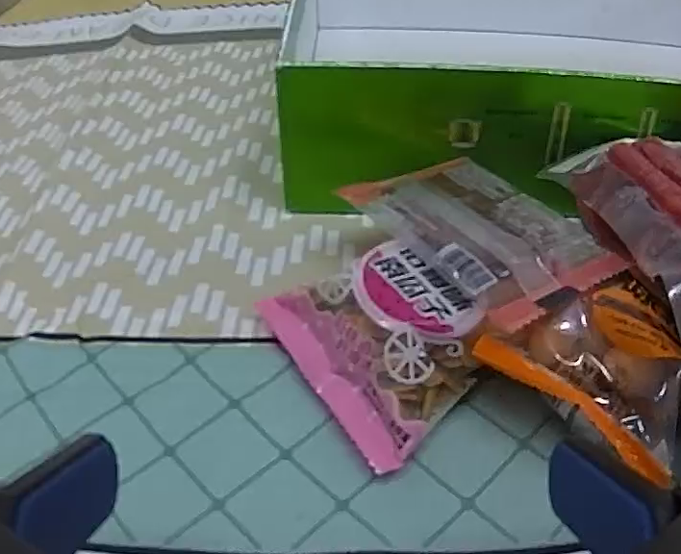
distance from camera to pixel (79, 111) (cm)? 38.1 centimetres.
What is the distance between the camera and pixel (586, 348) (cm)? 19.3 centimetres.
am i right that pixel (261, 266) is further from camera than pixel (355, 321) Yes.
What's the camera's distance to pixel (114, 377) (cm)? 23.7 centimetres.
Camera distance of pixel (548, 396) (cm)? 21.0 centimetres.
Roughly how far is pixel (261, 266) from pixel (586, 348) in the actual scene (cm)? 13.4 centimetres.
Straight-line distance, pixel (355, 321) to pixel (548, 396) (cm)? 6.4 centimetres.
Estimate depth: pixel (147, 2). Measure in cm. 50.5 centimetres.
